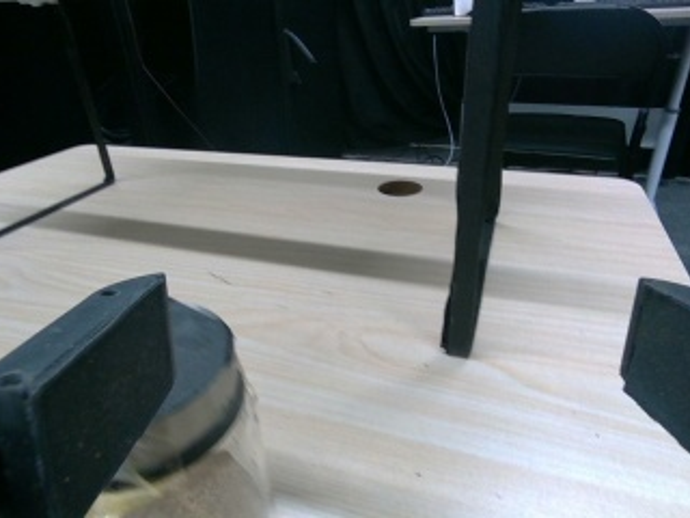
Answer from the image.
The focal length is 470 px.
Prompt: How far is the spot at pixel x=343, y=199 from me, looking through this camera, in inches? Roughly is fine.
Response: 20 inches

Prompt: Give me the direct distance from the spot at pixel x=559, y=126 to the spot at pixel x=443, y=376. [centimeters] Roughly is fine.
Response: 140 centimeters

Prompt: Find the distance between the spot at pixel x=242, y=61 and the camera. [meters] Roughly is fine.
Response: 1.72 meters

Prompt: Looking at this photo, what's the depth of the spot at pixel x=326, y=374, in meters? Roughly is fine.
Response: 0.27 meters

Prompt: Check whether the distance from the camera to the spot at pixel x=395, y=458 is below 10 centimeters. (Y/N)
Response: N

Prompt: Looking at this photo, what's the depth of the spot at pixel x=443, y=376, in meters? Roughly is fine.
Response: 0.26 meters

